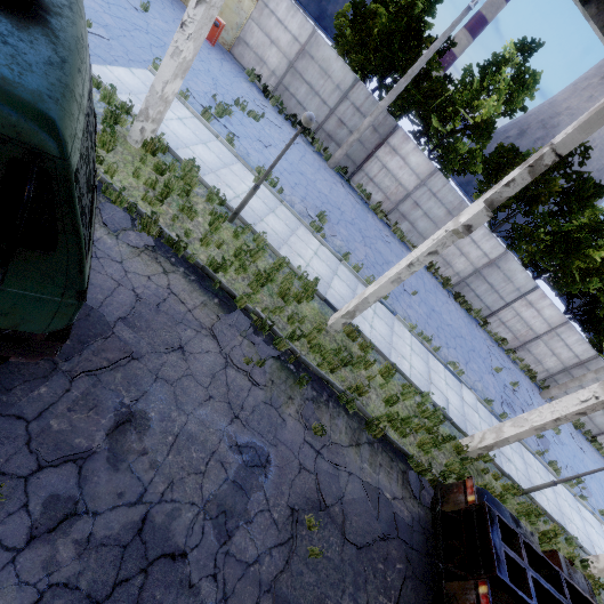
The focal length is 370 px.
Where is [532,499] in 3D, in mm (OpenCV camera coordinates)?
(8274, 7098, 12690)

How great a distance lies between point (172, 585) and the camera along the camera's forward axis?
14.1 ft

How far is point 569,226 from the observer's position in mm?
23329

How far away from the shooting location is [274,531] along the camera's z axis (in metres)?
5.61

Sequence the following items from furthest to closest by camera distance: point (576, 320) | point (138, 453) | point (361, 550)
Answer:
point (576, 320) > point (361, 550) > point (138, 453)

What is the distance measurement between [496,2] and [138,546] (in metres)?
106

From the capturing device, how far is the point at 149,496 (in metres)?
4.74

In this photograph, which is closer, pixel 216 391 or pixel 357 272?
pixel 216 391

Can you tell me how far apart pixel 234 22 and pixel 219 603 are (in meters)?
23.6

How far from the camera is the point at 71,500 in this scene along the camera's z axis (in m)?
4.12

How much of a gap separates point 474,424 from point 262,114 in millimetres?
15873

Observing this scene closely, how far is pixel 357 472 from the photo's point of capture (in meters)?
7.69

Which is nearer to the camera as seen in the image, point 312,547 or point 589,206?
point 312,547

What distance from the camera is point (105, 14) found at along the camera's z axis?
1278cm

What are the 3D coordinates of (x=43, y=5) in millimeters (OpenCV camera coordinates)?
(-2061, -2360, 3077)

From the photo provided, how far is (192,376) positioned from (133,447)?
5.30 feet

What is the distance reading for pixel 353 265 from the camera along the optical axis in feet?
47.5

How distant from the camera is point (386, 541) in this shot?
22.7ft

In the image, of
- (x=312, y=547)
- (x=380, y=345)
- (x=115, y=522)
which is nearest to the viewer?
(x=115, y=522)

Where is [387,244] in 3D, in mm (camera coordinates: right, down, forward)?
(4463, -2911, 19282)

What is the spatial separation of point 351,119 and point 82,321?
18449 millimetres

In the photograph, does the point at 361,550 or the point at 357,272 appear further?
the point at 357,272

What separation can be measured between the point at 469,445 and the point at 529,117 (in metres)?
89.7
